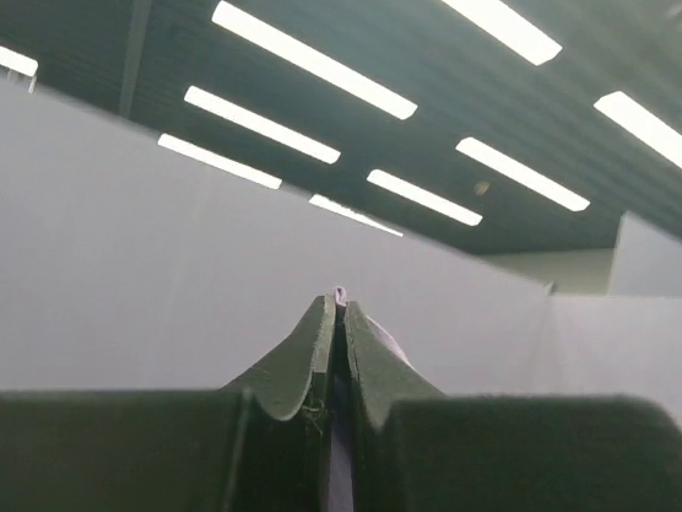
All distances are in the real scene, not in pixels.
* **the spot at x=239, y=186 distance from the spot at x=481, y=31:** 7.1 ft
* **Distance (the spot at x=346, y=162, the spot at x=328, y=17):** 5.0 ft
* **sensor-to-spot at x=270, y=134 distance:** 12.2 ft
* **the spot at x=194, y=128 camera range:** 12.9 ft
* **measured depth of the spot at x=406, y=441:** 0.1 ft
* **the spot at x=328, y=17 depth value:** 8.4 ft
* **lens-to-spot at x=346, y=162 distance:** 13.1 ft
